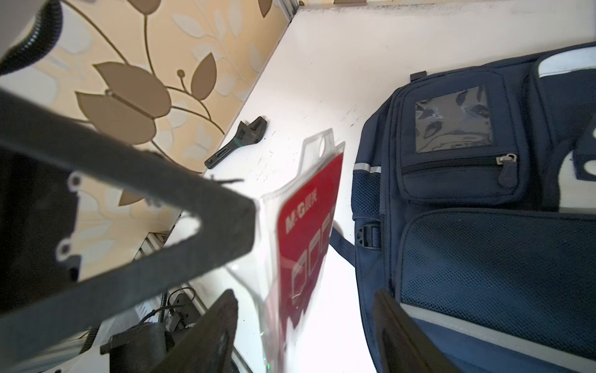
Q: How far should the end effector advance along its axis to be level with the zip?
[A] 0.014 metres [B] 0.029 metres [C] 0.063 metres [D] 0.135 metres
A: D
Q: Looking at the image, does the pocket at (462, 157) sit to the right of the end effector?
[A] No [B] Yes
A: B
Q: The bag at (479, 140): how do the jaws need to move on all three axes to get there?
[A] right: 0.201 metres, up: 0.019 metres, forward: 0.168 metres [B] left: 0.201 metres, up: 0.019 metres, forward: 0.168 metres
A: A
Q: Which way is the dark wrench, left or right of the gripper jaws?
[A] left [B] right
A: A
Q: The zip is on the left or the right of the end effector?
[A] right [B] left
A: A
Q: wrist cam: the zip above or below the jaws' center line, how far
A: Up: 0.009 metres.
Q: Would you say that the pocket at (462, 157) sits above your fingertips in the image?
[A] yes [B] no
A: A
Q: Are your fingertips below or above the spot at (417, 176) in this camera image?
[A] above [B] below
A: B
